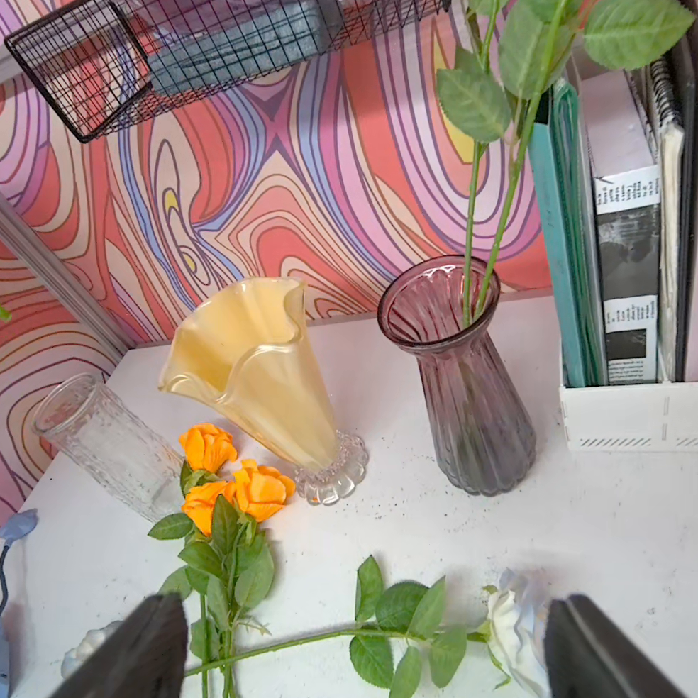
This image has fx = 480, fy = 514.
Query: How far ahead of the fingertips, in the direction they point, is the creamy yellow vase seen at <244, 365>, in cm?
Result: Looks like 27.6 centimeters.
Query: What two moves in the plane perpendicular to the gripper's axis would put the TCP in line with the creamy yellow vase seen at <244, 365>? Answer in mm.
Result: Move the gripper 108 millimeters left and 93 millimeters down.
